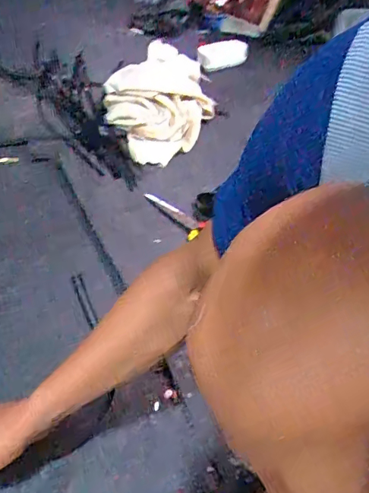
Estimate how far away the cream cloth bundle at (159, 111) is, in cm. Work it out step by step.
Opposite edges: (114, 130), (199, 63)
Physical size ≈ 25.3 cm
Apparent size = √((199 - 114)² + (130 - 63)²) = 108 px
Focal length ≈ 460 px
Distance from the camera = focal length × physical size / apparent size = 460 × 25.3 / 108 = 107.8 cm
